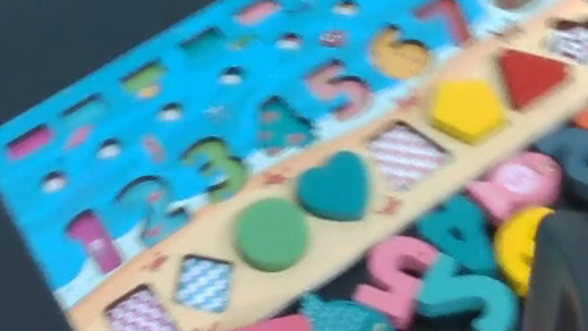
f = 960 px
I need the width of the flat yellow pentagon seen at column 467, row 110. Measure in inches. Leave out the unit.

1.4

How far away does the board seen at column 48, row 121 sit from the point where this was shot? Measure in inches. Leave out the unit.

20.7

